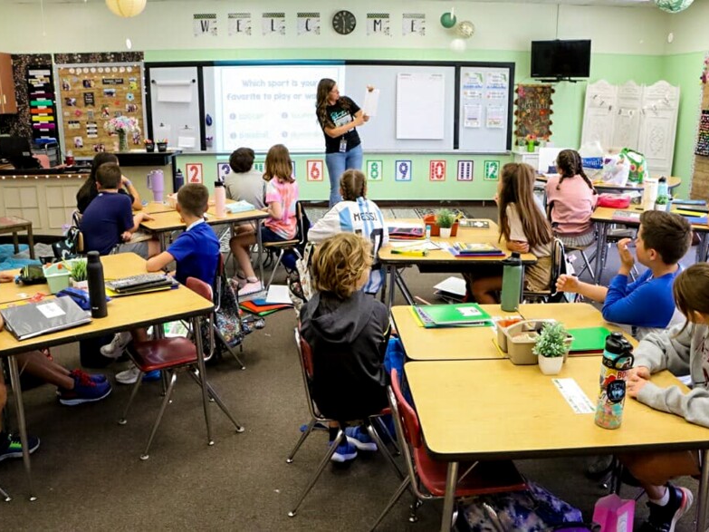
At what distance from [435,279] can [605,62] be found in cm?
510

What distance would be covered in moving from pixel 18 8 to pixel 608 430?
30.3ft

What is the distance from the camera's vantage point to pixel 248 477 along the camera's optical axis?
290 centimetres

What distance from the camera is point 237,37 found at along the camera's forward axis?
28.4 feet

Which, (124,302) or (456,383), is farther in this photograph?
(124,302)

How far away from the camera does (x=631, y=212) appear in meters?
5.38

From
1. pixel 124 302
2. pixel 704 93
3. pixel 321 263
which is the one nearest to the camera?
pixel 321 263

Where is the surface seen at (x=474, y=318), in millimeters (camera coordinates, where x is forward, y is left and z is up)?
(2724, -499, -218)

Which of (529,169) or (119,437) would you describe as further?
(529,169)

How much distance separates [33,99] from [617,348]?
8.88 m

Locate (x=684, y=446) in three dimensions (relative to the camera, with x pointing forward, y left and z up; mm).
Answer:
(1821, -915, -500)

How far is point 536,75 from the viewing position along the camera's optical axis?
8.77 m

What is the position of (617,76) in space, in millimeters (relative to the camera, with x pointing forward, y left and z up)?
(9165, -3667, 2643)

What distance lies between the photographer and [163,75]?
8.69 m

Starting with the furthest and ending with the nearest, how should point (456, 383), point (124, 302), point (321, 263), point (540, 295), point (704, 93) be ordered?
point (704, 93) → point (540, 295) → point (124, 302) → point (321, 263) → point (456, 383)

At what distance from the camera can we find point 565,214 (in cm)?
540

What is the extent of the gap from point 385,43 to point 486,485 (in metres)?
7.59

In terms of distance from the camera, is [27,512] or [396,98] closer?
[27,512]

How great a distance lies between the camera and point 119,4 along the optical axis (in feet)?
19.1

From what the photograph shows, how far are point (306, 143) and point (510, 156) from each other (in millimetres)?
2859

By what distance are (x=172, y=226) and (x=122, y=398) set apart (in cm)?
155

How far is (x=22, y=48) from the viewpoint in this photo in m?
8.66

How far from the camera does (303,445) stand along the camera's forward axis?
3.14m
